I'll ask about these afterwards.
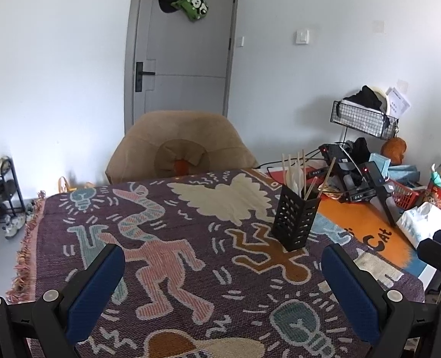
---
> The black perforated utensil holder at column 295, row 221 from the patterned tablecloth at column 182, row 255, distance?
219 mm.
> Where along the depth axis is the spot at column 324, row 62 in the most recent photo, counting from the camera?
997 mm.
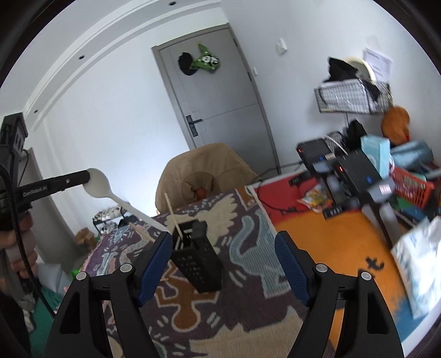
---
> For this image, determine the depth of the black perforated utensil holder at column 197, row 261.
235 mm.
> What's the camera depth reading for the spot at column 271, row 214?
423 mm.
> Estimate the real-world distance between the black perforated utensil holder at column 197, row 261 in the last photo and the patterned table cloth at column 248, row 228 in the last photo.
191 mm.
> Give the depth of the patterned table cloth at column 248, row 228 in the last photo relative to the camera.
398 mm.
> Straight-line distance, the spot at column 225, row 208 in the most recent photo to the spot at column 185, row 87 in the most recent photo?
1475 mm.
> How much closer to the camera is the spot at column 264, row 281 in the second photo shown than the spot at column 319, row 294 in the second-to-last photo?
89 mm.
